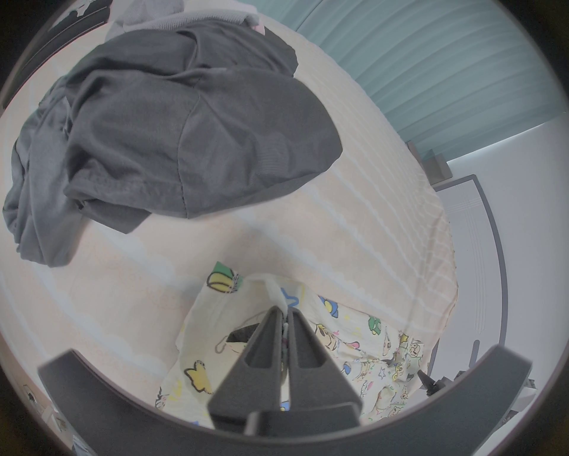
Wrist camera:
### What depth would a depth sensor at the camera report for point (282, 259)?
The depth is 5.9 inches.

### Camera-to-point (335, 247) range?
About 7.5 inches.

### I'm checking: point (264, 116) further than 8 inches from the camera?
No

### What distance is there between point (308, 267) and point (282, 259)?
About 1.3 inches, straight-line.

